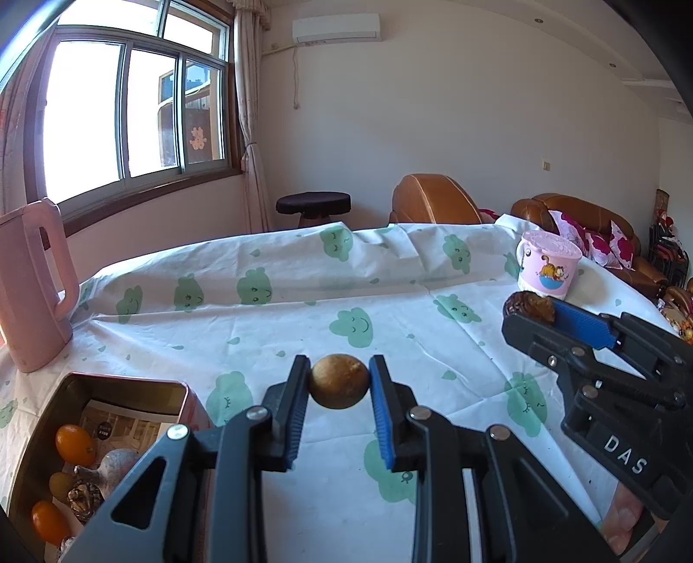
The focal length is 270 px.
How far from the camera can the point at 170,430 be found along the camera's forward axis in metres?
0.063

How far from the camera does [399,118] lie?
191.1 centimetres

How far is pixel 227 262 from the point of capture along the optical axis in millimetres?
321

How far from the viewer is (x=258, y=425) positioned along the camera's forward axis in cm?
7.2

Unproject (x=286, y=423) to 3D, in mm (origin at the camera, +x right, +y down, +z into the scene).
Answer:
(-17, 40, 75)

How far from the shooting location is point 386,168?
7.091 ft

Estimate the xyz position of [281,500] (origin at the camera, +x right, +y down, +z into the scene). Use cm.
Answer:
(-3.4, 12.1, 12.0)

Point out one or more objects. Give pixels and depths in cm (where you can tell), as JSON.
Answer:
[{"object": "round tan fruit", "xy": [339, 381], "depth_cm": 10.3}, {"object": "pink jug", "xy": [32, 285]}, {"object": "cloud-print tablecloth", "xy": [302, 312], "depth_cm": 29.6}, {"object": "pink cartoon cup", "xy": [548, 270], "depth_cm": 27.4}, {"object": "red tin box", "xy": [184, 392], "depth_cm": 14.6}]

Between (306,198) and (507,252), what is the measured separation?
6.033 ft

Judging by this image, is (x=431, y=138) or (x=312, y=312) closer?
(x=312, y=312)

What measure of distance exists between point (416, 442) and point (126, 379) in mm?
193

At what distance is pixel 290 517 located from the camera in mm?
110

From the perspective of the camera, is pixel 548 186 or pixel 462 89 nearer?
pixel 462 89

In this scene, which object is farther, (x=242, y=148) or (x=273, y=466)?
(x=242, y=148)

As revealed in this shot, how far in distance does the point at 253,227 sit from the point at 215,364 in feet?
7.245

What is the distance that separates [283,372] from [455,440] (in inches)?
6.82

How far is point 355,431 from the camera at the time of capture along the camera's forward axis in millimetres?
166

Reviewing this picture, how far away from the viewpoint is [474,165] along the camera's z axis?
2007 mm
